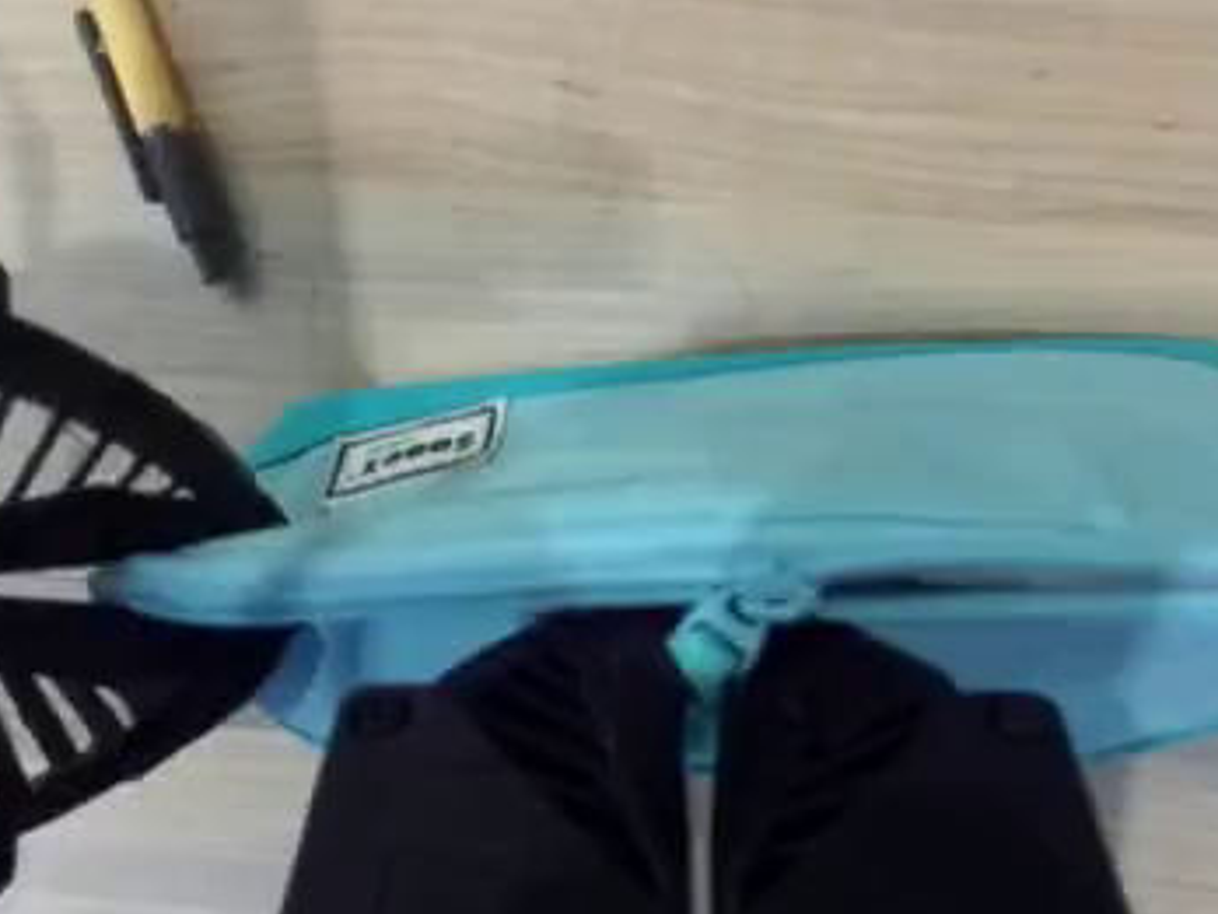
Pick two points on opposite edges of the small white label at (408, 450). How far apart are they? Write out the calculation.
Real span ≈ 3.3 cm
Edge pixels: (329, 473), (501, 424)
Span in the image = √((501 − 329)² + (473 − 424)²) = 179 px
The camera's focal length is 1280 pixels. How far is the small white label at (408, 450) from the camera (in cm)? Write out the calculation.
Distance from the camera = focal length × real span ÷ span in the image = 1280 × 3.3 ÷ 179 = 23.6 cm
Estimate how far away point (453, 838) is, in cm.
14.5
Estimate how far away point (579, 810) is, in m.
0.151
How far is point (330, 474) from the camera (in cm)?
23.6
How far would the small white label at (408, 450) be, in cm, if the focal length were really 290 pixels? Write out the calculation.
Distance from the camera = focal length × real span ÷ span in the image = 290 × 3.3 ÷ 179 = 5.3 cm
